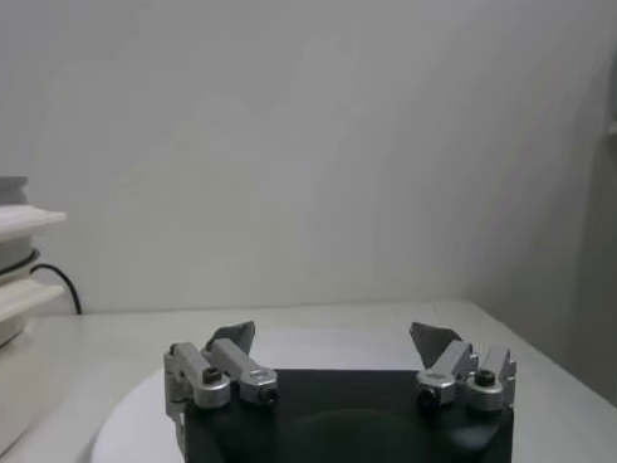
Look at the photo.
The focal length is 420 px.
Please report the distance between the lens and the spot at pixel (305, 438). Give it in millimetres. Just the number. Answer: 122
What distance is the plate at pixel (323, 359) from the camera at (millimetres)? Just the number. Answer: 461
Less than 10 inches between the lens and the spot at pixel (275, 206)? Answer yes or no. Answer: no
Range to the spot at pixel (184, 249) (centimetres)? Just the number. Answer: 64.8
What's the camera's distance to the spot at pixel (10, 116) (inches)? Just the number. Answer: 24.1
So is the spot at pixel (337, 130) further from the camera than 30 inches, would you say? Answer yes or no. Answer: no
